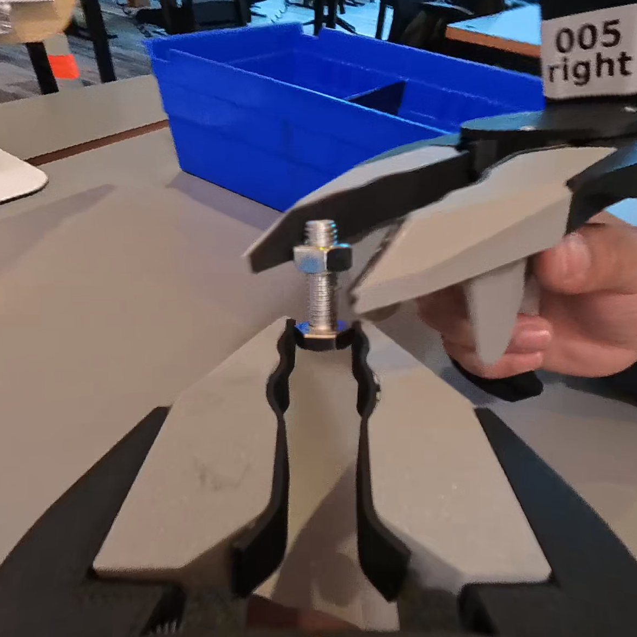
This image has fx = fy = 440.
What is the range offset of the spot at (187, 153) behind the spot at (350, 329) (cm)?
Approx. 29.3 centimetres
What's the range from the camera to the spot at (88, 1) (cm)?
Approx. 255.6 centimetres
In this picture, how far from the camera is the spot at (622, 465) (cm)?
Approx. 21.9 centimetres
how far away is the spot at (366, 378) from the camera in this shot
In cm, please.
Approx. 10.6 centimetres
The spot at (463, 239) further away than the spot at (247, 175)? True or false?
False
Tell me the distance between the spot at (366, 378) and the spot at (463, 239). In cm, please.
Approx. 4.1 centimetres
